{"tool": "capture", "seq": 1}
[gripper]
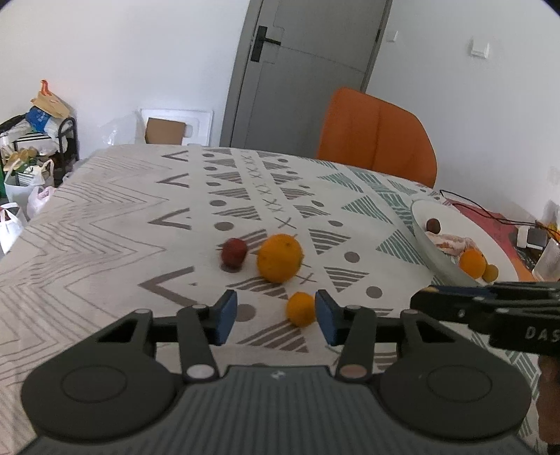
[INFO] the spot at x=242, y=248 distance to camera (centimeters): 20.9
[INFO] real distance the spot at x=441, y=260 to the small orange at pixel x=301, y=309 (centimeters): 18.1
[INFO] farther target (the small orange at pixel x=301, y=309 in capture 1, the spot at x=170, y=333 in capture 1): small orange at pixel x=301, y=309 in capture 1
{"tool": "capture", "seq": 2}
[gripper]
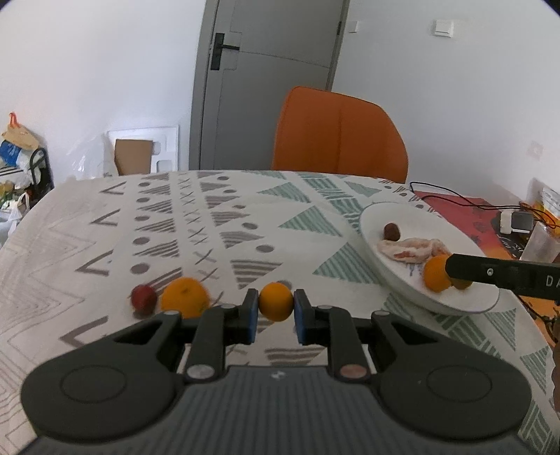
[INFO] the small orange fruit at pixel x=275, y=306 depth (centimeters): 13.3
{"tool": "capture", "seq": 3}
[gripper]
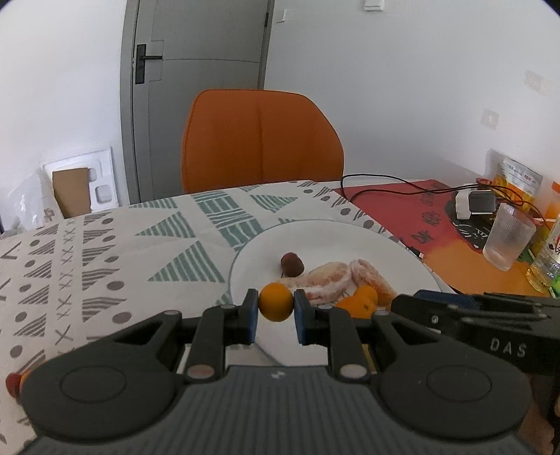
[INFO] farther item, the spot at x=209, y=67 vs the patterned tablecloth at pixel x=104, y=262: spot at x=209, y=67
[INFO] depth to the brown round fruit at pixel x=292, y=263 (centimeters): 25.8
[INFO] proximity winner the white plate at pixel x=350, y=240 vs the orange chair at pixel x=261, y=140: white plate
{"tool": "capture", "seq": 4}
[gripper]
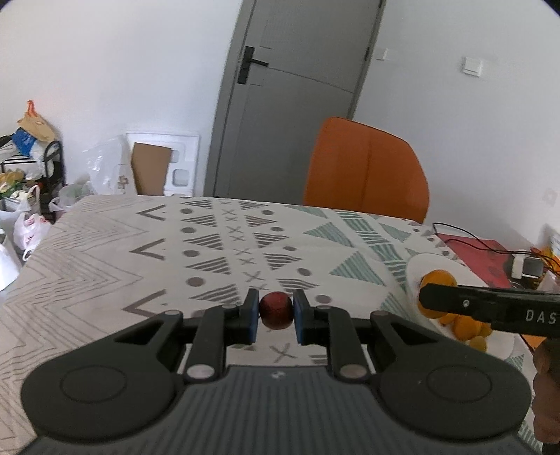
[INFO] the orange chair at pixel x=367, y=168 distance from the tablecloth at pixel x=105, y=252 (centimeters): 73.7
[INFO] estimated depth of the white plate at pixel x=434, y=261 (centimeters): 34.9
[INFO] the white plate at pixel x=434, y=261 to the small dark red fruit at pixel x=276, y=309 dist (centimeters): 33.0
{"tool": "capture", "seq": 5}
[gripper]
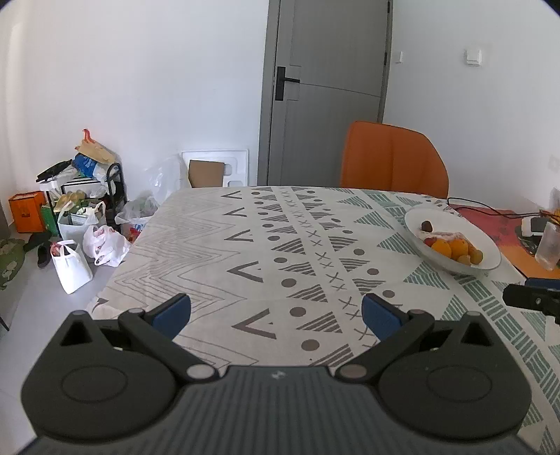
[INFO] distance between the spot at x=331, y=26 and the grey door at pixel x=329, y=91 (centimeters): 49.6
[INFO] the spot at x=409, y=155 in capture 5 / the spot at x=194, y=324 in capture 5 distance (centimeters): 94.2
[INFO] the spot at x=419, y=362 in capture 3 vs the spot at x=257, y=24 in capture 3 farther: spot at x=257, y=24 in capture 3
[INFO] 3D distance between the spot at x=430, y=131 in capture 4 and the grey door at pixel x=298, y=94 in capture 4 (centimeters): 82.0
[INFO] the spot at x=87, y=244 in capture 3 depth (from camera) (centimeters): 26.8
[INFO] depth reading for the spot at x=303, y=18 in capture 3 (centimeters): 101.7
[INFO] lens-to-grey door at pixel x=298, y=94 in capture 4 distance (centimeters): 143.6
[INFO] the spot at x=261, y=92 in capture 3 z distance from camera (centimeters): 67.5
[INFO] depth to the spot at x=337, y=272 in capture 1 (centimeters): 24.2
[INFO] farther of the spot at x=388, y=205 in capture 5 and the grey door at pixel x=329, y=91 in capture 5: grey door at pixel x=329, y=91 in capture 5
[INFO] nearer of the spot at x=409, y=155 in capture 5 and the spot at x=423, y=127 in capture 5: spot at x=409, y=155 in capture 5
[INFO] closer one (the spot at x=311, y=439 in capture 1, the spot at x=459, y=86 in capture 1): spot at x=311, y=439 in capture 1
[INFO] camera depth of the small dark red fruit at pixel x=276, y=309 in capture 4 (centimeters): 12.5
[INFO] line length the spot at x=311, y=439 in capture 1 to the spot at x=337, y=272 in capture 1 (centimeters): 21.0
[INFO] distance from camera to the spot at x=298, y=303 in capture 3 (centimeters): 12.2
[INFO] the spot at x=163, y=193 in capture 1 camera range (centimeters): 27.7
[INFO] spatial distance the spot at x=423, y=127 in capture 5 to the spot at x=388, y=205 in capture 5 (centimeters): 109.2
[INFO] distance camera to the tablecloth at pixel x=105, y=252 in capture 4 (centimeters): 25.1
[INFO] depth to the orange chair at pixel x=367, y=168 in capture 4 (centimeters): 76.3
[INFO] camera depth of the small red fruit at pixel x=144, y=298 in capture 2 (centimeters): 17.8
